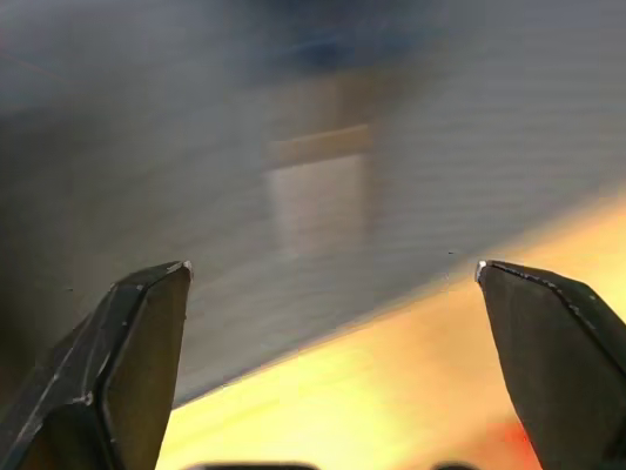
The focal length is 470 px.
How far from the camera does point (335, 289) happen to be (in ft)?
1.036

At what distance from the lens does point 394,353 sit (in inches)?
12.24

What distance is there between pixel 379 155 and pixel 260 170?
0.069 metres

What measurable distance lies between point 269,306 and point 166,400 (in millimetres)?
223

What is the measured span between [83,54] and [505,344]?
0.180m

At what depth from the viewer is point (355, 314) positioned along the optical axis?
33.8 cm

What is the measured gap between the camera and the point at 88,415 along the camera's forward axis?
59 mm

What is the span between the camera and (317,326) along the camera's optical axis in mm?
334

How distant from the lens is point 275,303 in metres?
0.305

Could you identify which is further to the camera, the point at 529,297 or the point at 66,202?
the point at 66,202

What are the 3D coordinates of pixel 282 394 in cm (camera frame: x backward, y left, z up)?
(-31.7, 2.1, -11.0)

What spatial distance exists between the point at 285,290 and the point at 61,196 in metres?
0.144

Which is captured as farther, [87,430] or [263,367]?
[263,367]

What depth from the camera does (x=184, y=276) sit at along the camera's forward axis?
100 mm

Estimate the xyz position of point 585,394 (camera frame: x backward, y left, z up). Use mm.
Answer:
(-72, -42, -24)

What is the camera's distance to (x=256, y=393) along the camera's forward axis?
0.325 meters

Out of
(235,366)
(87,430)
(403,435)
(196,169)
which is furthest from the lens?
(235,366)

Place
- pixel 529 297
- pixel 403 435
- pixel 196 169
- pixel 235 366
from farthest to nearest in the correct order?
pixel 235 366 > pixel 403 435 > pixel 196 169 > pixel 529 297

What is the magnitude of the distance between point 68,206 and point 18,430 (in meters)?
0.181

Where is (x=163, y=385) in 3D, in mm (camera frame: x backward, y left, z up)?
(-81, 27, -27)

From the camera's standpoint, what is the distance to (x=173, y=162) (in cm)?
21.9

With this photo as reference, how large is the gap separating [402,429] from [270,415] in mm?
88

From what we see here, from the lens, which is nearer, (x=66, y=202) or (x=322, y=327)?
(x=66, y=202)
